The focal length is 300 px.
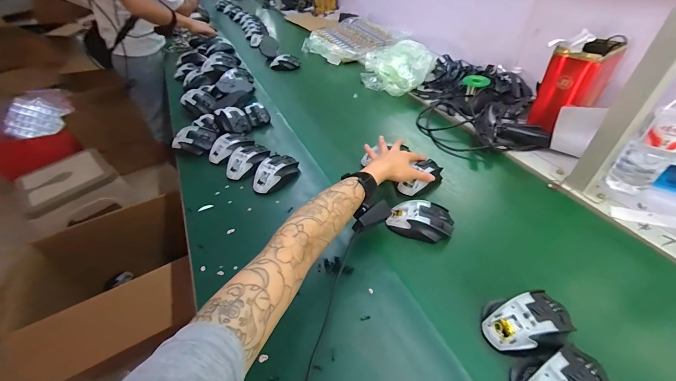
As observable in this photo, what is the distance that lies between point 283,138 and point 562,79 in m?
0.683

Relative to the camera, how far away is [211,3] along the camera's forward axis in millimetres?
2006

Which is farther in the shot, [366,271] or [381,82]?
[381,82]

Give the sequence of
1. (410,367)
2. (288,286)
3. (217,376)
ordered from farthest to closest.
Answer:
(410,367)
(288,286)
(217,376)

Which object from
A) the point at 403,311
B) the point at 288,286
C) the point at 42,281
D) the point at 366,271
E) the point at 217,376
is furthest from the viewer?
the point at 42,281

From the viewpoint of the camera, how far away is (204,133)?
0.757 meters

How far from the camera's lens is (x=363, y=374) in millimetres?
369

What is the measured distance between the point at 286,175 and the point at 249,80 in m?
0.529

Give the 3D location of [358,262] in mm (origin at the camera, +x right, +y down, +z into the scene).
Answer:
(34, 119, 489)

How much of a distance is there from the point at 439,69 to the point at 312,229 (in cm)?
91.9

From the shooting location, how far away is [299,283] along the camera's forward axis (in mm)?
338

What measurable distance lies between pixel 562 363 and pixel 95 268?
1624mm

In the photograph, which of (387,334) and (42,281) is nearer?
(387,334)

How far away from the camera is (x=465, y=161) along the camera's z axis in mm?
709

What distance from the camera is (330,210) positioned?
40.3 cm

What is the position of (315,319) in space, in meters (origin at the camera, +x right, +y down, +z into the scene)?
(-0.032, 0.185, 0.422)

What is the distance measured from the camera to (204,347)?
227 mm

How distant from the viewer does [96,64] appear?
1.725m

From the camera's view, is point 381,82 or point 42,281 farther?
point 42,281

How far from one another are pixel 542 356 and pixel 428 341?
0.134 metres

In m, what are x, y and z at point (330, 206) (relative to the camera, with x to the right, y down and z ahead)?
(-0.010, 0.023, 0.407)

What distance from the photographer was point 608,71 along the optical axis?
2.046 ft

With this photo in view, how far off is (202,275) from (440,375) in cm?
39.2
